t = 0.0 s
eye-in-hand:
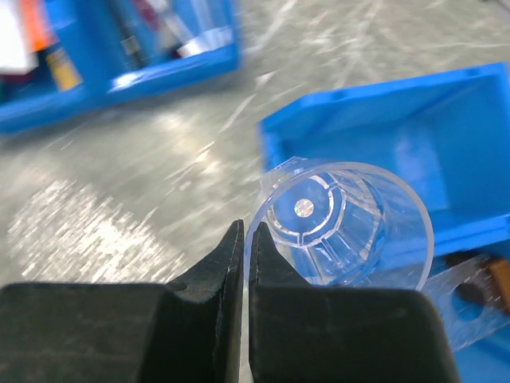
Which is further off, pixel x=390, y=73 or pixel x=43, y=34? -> pixel x=390, y=73
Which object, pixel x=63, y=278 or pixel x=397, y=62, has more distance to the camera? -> pixel x=397, y=62
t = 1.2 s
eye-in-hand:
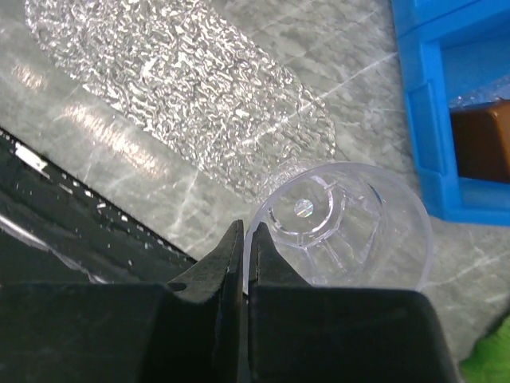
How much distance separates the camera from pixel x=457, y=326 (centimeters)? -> ~33.2 cm
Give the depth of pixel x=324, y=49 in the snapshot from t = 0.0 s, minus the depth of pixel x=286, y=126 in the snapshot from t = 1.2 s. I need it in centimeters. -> 11.7 cm
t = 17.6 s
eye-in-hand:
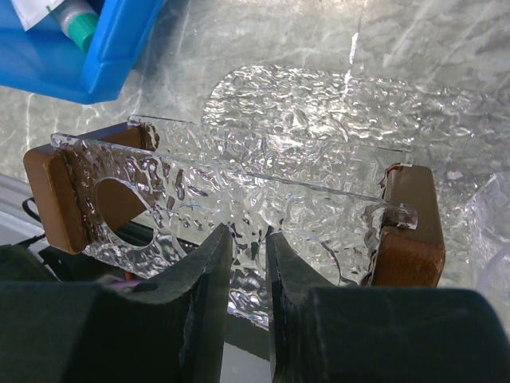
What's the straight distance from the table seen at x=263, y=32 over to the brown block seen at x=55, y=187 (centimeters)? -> ~17.1 cm
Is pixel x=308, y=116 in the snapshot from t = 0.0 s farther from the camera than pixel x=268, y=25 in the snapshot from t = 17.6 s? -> yes
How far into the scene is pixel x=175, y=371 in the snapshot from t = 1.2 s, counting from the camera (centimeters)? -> ~4.0 cm
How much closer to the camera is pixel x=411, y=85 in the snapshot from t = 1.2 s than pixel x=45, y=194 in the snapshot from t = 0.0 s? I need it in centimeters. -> 9.7 cm
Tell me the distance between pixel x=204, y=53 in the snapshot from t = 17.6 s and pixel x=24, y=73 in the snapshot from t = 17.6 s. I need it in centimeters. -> ~12.9 cm
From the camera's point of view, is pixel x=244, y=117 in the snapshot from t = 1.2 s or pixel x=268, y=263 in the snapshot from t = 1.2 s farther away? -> pixel x=244, y=117 in the snapshot from t = 1.2 s
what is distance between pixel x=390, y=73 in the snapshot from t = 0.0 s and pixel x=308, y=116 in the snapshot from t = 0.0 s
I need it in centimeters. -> ~17.9 cm
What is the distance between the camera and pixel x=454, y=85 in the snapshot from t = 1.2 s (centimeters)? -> ~28.5 cm
